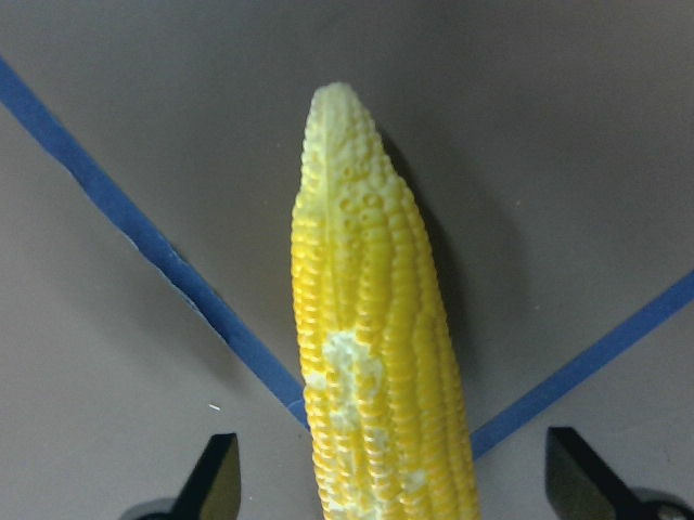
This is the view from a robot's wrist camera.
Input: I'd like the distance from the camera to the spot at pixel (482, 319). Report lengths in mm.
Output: 184
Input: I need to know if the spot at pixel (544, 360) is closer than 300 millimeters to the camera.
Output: yes
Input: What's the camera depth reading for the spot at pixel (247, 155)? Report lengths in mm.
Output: 170
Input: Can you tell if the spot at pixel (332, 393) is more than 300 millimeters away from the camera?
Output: no
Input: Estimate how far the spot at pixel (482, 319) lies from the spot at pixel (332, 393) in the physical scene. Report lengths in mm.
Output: 70
